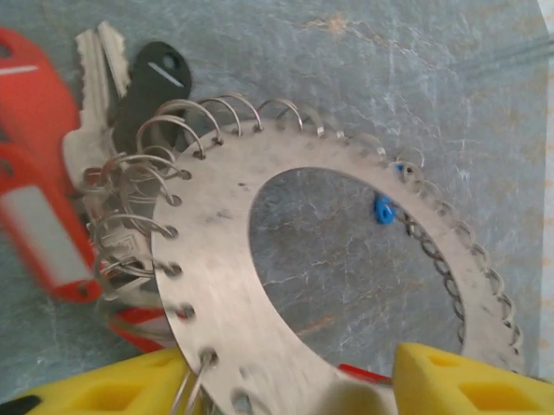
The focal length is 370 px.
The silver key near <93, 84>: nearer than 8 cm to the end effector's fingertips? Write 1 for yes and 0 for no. 0
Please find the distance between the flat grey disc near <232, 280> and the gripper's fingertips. About 2.7 cm.
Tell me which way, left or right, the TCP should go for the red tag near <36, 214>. Left.
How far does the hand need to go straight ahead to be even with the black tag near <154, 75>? About 7.0 cm.
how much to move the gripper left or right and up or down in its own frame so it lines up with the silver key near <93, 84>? 6.8 cm left, 6.1 cm up.
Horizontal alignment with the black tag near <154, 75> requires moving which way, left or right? Left.
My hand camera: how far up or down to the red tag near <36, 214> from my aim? 2.8 cm up.
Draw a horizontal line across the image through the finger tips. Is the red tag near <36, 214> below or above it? Above.
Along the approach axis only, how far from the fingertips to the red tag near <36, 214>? About 2.8 cm.
